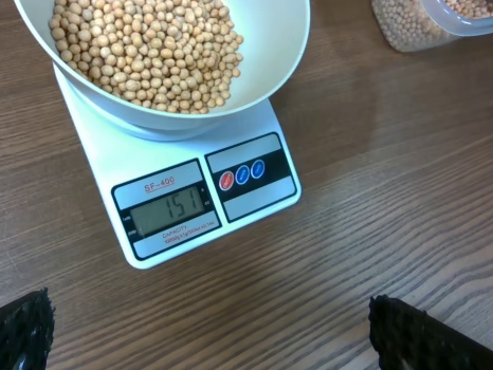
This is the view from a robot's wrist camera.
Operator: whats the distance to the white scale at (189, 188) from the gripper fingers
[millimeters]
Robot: Approximately 168 mm.
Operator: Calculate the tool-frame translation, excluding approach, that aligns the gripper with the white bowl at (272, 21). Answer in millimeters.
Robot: To center the white bowl at (272, 21) on the tool axis, the gripper moves 37 mm to the right and 74 mm up.
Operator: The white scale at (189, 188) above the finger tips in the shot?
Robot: Yes.
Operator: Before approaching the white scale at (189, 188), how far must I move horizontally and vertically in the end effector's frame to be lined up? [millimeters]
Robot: Shift 22 mm to the left and 40 mm down.
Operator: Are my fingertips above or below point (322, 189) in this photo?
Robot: In the photo, the fingertips are below point (322, 189).
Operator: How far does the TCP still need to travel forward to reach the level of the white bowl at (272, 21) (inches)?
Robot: 7.7 in or so.
